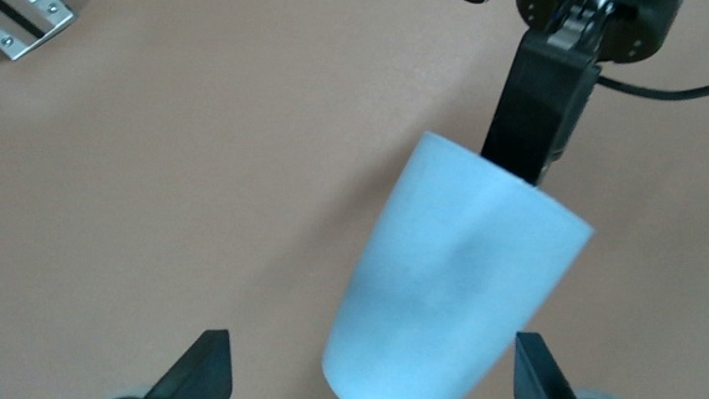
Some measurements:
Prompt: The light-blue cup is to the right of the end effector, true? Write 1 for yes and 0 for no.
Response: 1

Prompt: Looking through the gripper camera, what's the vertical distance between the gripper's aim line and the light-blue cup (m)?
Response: Up: 0.04 m

